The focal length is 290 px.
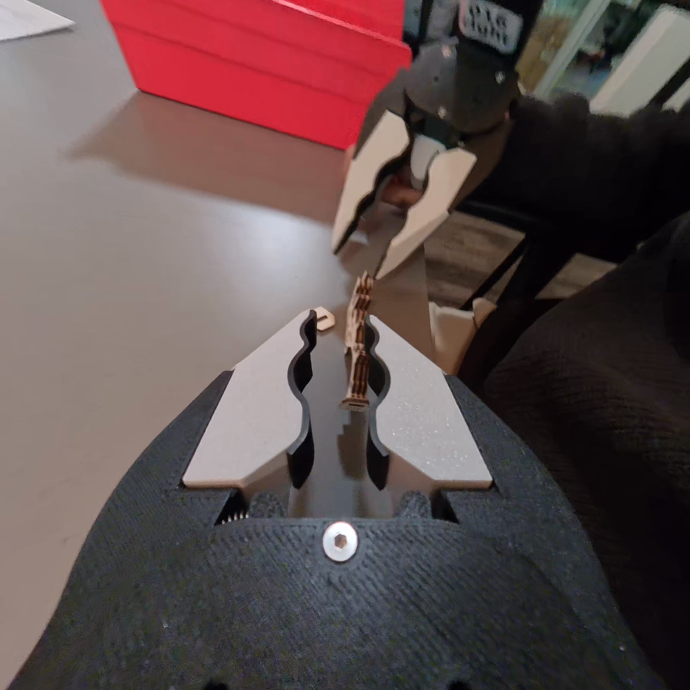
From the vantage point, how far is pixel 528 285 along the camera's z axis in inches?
14.16

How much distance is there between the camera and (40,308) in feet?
0.571

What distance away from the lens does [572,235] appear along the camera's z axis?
0.292 metres

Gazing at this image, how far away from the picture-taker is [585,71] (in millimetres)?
3556

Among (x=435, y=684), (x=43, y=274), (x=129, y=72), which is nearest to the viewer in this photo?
(x=435, y=684)

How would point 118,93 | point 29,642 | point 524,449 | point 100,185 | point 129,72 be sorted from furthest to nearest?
point 129,72 > point 118,93 > point 100,185 > point 29,642 > point 524,449

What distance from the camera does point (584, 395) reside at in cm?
18.5

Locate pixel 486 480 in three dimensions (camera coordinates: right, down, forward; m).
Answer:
(0.031, 0.030, 0.064)

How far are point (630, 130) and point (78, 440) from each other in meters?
0.450

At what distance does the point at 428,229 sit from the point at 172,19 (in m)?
0.299

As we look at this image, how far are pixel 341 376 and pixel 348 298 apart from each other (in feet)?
0.227

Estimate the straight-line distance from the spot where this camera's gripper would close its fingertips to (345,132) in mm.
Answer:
282

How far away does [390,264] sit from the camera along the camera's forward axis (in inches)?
8.07

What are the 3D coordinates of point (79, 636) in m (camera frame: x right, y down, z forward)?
(-0.039, 0.043, 0.043)

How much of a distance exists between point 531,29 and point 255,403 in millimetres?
260

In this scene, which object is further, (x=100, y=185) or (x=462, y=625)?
(x=100, y=185)

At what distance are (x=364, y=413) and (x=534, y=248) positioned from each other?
294 mm

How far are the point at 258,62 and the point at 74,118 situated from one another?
6.93 inches

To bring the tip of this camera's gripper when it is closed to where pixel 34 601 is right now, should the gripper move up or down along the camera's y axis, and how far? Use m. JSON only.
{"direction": "down", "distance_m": 0.117}

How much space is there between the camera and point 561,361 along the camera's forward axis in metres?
0.208

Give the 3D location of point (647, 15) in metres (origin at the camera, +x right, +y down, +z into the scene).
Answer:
(3.316, -3.616, 3.175)

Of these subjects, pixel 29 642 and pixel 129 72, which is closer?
pixel 29 642

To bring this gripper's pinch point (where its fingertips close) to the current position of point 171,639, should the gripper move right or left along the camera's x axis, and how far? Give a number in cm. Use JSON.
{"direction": "left", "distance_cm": 2.4}

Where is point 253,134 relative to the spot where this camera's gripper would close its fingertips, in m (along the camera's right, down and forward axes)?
(-0.101, -0.219, 0.167)

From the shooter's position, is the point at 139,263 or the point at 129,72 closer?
the point at 139,263

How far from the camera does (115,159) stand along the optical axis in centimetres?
25.2

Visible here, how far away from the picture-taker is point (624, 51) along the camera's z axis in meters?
3.482
